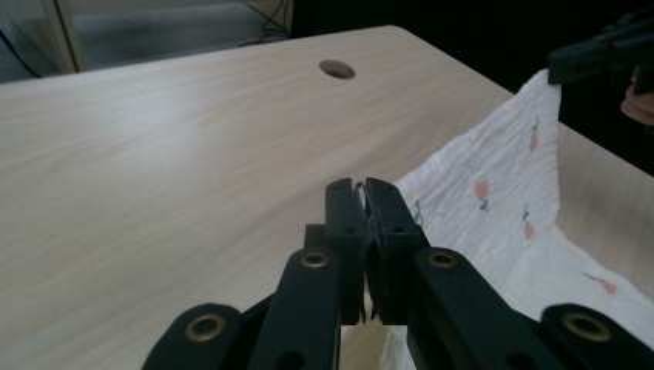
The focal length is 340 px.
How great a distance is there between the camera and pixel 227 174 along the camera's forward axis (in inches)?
10.54

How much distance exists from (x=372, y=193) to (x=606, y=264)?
13.00 inches

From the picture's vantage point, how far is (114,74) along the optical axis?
1.048 feet

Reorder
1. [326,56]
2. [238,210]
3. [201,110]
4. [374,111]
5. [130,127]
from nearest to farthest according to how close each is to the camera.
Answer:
[238,210] → [130,127] → [201,110] → [374,111] → [326,56]

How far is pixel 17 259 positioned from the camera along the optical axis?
0.616 ft

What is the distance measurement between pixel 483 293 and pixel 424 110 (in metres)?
0.39

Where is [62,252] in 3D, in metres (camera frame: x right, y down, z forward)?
(-0.156, 0.039, 0.196)

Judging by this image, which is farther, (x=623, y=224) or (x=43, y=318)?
(x=623, y=224)

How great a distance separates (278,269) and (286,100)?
0.652ft

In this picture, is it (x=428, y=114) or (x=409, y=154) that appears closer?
(x=409, y=154)

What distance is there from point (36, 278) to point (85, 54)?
1540mm

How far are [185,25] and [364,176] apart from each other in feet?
5.92

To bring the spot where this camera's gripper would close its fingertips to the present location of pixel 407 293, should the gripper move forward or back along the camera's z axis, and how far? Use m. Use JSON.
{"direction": "back", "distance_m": 0.037}

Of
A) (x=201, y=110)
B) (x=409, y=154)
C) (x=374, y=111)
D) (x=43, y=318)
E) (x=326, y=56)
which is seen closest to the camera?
(x=43, y=318)

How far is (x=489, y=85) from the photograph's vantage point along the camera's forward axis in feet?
1.72

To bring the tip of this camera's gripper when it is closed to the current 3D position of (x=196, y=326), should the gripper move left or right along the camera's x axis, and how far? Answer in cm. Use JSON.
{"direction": "left", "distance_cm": 3.2}

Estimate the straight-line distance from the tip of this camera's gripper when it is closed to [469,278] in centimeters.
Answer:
5.3

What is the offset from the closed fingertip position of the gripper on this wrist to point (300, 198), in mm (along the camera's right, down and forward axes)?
(-31, 3, 156)

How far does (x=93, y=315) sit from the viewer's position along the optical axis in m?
0.18

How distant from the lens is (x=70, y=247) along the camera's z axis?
0.20 metres

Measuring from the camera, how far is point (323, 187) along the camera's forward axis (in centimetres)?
28.5

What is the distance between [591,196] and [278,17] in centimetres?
194.6

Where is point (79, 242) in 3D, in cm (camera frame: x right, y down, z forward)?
(-15.1, 3.5, 20.2)

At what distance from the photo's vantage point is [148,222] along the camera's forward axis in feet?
0.73

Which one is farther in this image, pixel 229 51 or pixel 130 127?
pixel 229 51

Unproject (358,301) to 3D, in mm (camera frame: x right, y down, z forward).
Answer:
(7, 27, 77)

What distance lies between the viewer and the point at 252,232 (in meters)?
0.24
